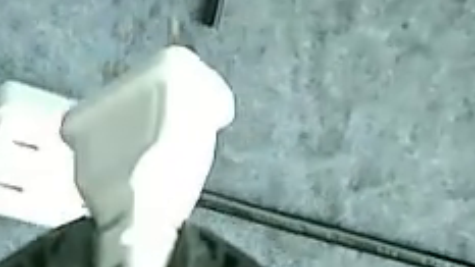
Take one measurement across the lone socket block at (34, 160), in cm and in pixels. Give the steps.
Real size ≈ 3.3 cm
Edge pixels: (19, 221), (52, 93)
Size in pixels = sqrt((52 - 19)^2 + (221 - 93)^2) = 132 px
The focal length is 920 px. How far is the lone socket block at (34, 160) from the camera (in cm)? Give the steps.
Distance from the camera = focal length * real size / size in pixels = 920 * 3.3 / 132 = 23.0 cm
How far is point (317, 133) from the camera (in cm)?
25.3
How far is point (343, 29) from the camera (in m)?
0.246
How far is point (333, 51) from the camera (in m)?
0.248
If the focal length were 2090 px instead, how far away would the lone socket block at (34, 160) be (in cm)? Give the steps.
Distance from the camera = focal length * real size / size in pixels = 2090 * 3.3 / 132 = 52.2 cm
